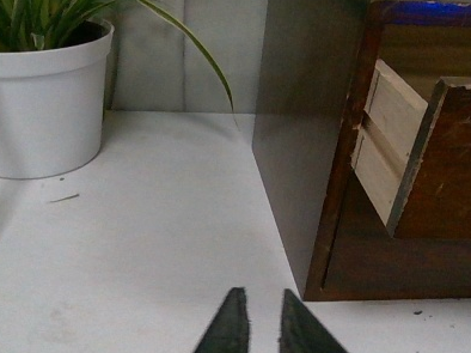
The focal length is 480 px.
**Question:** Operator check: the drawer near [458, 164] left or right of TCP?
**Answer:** right

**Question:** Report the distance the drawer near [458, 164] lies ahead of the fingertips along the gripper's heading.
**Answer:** 96 millimetres

